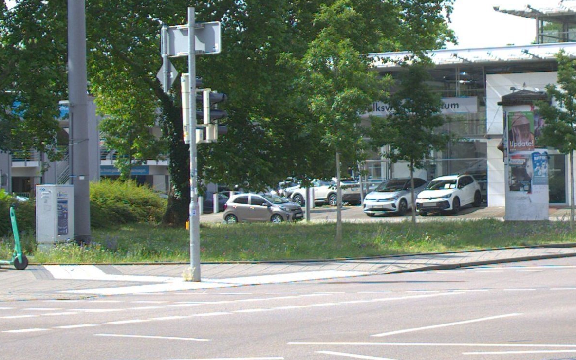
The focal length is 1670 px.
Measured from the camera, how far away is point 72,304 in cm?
2256

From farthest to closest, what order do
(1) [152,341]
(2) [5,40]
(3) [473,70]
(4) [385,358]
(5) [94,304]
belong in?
1. (3) [473,70]
2. (2) [5,40]
3. (5) [94,304]
4. (1) [152,341]
5. (4) [385,358]

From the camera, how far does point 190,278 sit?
28.3m

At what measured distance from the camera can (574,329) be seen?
1640 cm

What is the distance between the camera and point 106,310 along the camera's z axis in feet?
69.2

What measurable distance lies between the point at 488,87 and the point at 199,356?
2596 inches

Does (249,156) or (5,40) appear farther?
(249,156)

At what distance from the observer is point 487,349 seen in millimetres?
14789

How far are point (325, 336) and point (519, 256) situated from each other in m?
17.9

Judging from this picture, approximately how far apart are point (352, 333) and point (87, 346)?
102 inches

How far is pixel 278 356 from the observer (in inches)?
568

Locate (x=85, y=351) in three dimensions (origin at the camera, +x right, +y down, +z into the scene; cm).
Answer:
(-182, 153, 1502)

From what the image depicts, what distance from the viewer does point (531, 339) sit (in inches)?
611

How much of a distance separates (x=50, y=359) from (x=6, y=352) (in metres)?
0.92

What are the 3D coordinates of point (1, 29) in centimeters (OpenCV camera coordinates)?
(-843, -440, 4945)

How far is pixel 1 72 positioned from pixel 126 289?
25.2 meters

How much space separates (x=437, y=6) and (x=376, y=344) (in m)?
40.5

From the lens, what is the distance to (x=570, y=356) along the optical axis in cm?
1411

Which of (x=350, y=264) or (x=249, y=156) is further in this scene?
(x=249, y=156)

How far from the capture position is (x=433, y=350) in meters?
14.7

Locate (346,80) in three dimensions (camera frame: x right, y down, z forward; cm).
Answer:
(135, -230, 3866)

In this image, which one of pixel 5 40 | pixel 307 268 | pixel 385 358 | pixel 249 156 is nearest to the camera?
pixel 385 358

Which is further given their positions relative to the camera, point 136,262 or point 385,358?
point 136,262
